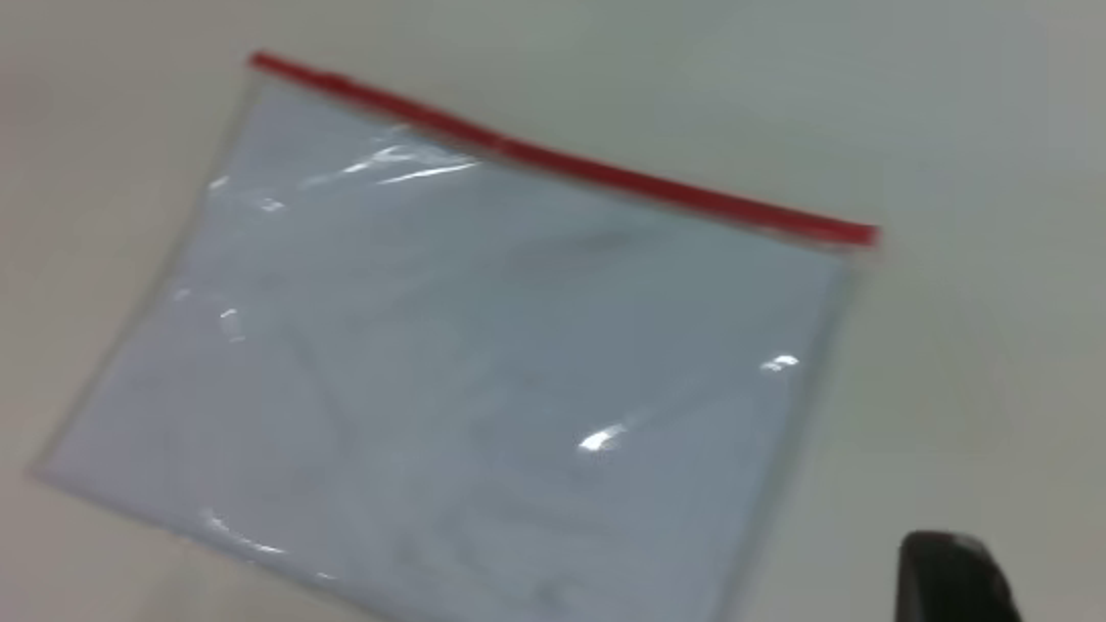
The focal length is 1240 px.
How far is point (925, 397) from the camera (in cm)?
51.8
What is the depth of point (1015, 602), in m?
0.467
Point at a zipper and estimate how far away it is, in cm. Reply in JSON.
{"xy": [553, 162], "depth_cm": 60.6}
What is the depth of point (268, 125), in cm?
64.5
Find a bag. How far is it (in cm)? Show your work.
Pixel: (493, 412)
Edges: (362, 606), (533, 146)
Apparent size = sqrt((533 - 362)**2 + (606 - 146)**2) = 491 px
Physical size ~ 23.2 cm
Depth = focal length * physical size / apparent size = 1240 * 23.2 / 491 = 58.6 cm
